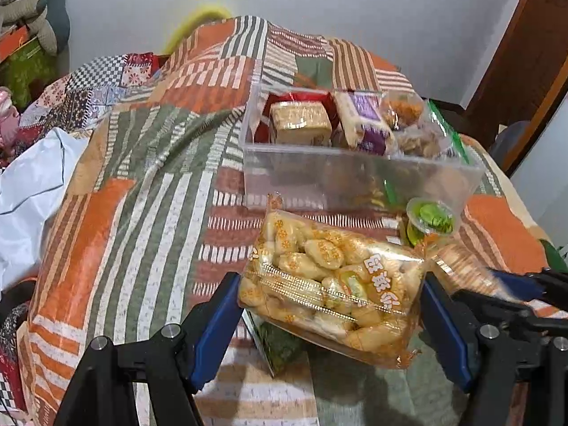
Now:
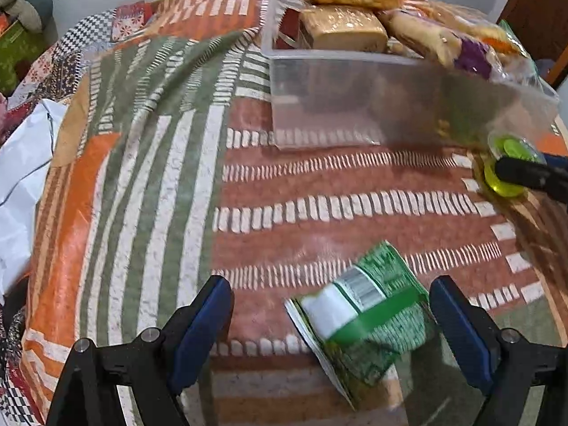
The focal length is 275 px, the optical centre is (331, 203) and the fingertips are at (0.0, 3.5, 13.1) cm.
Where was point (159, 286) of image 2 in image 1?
[158, 289]
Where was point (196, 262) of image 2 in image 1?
[185, 277]
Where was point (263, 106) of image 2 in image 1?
[240, 175]
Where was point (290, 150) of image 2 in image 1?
[256, 210]
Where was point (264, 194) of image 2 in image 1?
[234, 239]
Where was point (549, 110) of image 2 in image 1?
[470, 178]
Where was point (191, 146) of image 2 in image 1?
[187, 200]
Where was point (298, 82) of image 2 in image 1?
[266, 159]
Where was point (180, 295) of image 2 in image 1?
[172, 296]
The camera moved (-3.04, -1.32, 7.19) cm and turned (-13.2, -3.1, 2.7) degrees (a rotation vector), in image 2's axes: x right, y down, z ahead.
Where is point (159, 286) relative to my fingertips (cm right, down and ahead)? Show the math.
Match in image 1: (158, 289)
Lens distortion: too large to triangulate
Estimated depth ≈ 12.0 cm
Right of the camera ≈ -9.1 cm
Down from the camera ≈ 4.4 cm
Offset = (right, down, depth) - fingertips = (-9.1, 4.4, 12.0) - (0.0, 3.5, 13.1) = (-9.1, 0.9, -1.1) cm
Between the fingers? no
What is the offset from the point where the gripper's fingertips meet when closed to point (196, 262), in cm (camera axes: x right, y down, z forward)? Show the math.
Match in image 1: (185, 277)
Lens distortion: too large to triangulate
Estimated depth ≈ 13.1 cm
Right of the camera ≈ -7.2 cm
Down from the camera ≈ 3.2 cm
Offset = (right, down, depth) - fingertips = (-7.2, 3.2, 13.1) - (0.0, 3.5, 13.1) = (-7.2, -0.3, 0.0) cm
Between the fingers? no
